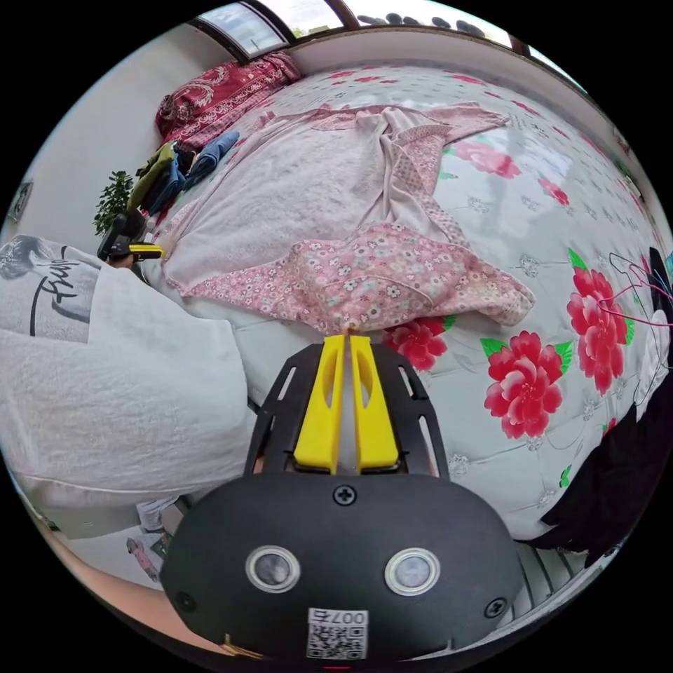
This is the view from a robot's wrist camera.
Input: Now find how far point (491, 302) is from point (317, 369). Use cm.
Output: Looks like 15.6 cm.
Input: Looking at this photo, what's the depth of point (317, 369) (cm)?
Output: Somewhere near 9.3 cm.
Input: Am I right that point (248, 363) is closer to the camera than point (491, 302), or not?
Output: nope
Input: Between point (389, 277) and point (282, 426), which is nearer the lens?
Output: That would be point (282, 426).
Input: Point (468, 420): how much farther than point (292, 502) (cm)?
Output: by 11.0 cm
Input: So how far is point (468, 420) from point (389, 277) (cm)?
Output: Somewhere around 14.9 cm.
